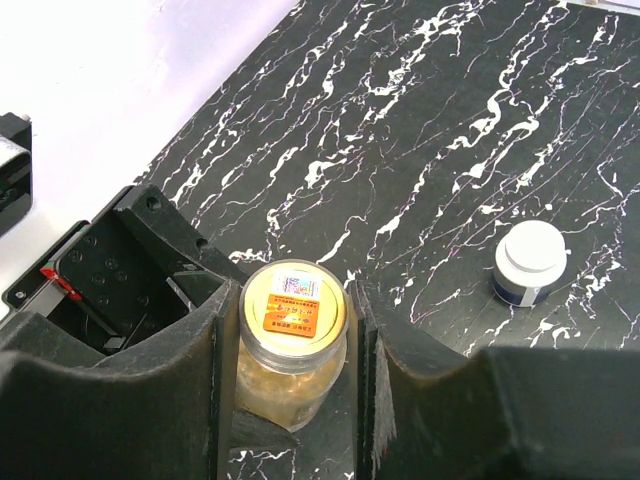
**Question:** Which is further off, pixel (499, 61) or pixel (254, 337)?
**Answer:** Pixel (499, 61)

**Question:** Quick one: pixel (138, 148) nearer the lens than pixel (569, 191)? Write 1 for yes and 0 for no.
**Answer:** 0

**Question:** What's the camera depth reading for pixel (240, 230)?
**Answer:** Approximately 0.493 m

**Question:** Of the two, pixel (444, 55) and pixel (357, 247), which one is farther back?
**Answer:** Pixel (444, 55)

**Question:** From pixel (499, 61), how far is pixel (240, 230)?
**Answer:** Approximately 0.375 m

